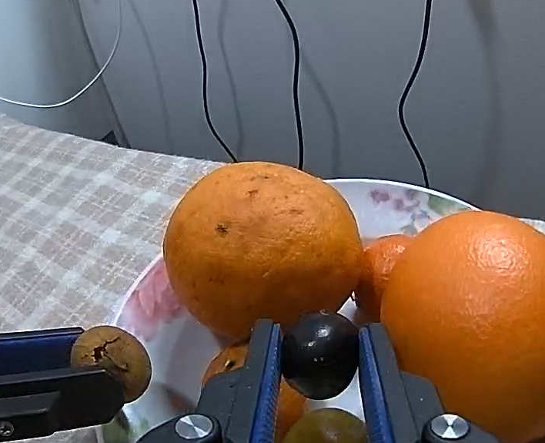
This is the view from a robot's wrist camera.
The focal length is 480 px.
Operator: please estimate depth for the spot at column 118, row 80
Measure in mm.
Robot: 584 mm.
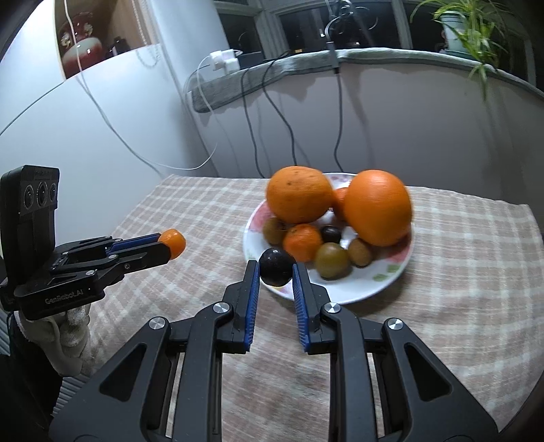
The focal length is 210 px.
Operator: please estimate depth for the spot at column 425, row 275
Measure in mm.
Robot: 157 mm.
